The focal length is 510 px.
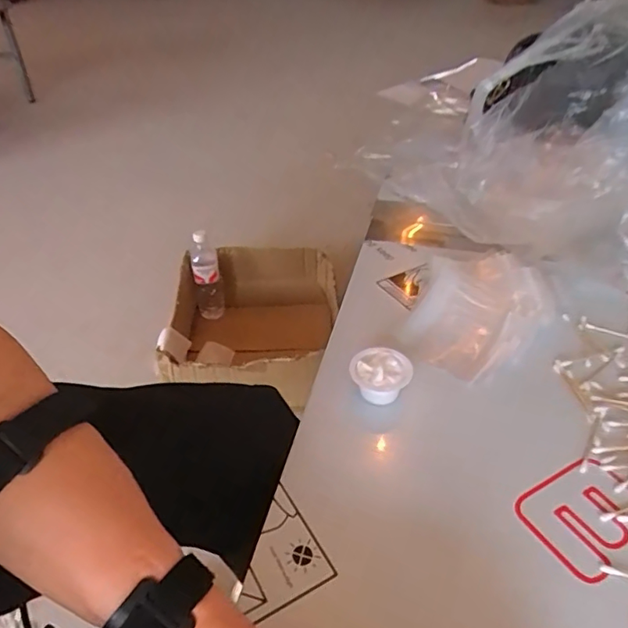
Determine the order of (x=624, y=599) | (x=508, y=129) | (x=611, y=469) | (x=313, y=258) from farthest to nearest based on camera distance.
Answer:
(x=313, y=258) > (x=508, y=129) > (x=611, y=469) > (x=624, y=599)

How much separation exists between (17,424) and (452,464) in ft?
1.038

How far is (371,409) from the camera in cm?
46.0

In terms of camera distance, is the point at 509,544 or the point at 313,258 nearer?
the point at 509,544

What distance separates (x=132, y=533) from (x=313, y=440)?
0.663 ft

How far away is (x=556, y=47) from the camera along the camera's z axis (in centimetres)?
68.7

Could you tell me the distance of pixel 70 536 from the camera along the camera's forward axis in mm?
252

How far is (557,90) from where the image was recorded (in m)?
0.704

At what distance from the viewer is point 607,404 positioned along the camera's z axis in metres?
0.452

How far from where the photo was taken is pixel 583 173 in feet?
2.213

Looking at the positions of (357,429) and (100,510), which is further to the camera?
(357,429)

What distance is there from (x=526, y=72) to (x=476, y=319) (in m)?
0.401

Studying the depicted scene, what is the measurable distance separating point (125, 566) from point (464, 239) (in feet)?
1.820

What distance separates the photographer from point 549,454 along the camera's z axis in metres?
0.414

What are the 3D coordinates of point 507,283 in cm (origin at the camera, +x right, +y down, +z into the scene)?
(20.4, -3.3, 55.0)

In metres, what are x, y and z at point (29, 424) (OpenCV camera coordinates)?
(-0.147, 0.057, 0.259)

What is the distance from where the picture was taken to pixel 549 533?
1.209ft

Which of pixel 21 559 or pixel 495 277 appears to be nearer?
pixel 21 559

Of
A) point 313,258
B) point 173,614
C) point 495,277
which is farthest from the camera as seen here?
point 313,258

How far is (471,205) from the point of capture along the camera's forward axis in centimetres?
66.9

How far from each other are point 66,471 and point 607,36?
2.324ft

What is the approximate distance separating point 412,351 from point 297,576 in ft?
0.787

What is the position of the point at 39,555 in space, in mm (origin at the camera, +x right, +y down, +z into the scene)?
(-140, 123, 254)
